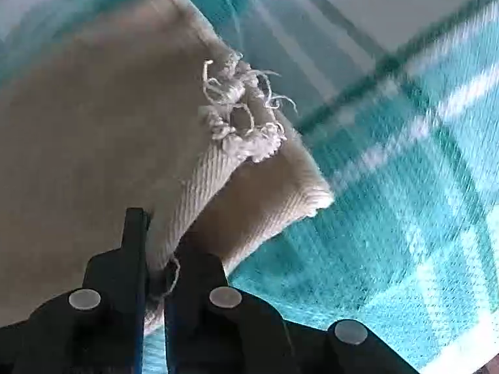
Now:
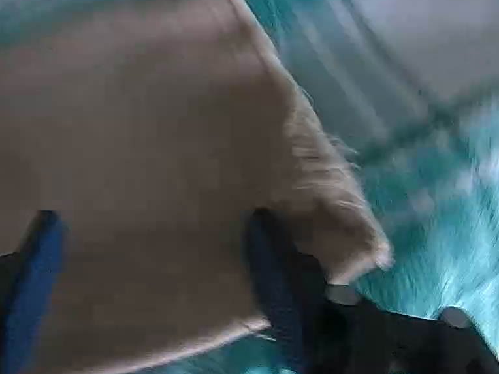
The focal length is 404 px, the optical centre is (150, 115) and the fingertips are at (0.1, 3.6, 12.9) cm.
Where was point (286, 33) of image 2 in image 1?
[240, 17]
